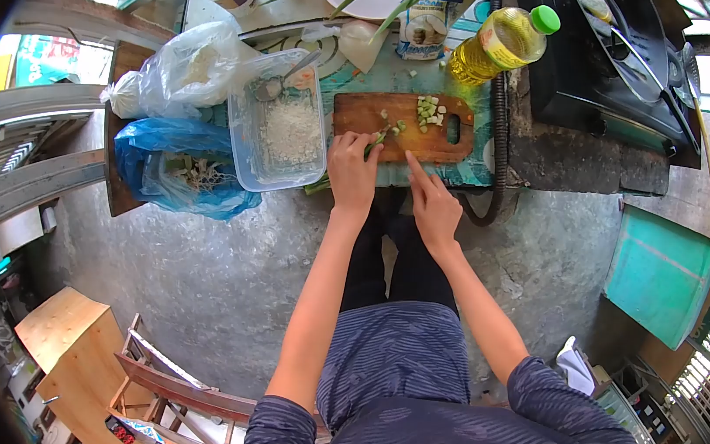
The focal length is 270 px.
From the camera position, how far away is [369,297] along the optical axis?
2.088ft

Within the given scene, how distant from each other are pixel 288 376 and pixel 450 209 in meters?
0.33

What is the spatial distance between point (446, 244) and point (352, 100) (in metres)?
0.27

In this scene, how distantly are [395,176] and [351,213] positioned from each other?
0.444 ft

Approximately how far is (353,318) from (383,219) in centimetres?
75.6

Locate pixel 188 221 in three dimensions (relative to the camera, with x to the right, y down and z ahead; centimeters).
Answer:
(-98.0, -0.1, 135.8)

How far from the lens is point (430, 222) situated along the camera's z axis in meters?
0.39

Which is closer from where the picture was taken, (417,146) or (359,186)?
(359,186)

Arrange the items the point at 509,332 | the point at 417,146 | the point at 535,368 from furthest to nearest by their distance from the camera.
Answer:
the point at 417,146 > the point at 509,332 > the point at 535,368

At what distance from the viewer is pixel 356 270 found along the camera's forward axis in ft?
2.28

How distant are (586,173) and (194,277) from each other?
6.343 feet

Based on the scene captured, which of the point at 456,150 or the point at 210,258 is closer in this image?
the point at 456,150

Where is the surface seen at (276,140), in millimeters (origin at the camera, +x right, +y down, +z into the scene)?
(-132, -134, 417)

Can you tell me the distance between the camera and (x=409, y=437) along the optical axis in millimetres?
185

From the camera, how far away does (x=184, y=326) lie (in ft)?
5.49

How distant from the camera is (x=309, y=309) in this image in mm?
312

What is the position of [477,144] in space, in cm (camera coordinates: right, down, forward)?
(21.9, -14.0, 43.4)

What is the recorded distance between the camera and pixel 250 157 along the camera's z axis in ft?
1.31

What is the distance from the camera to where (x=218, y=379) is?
5.829 feet

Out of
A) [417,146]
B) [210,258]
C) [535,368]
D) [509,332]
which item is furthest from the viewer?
[210,258]

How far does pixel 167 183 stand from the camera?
0.39 metres

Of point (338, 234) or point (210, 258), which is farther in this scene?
point (210, 258)

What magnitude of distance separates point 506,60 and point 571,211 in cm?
167.3
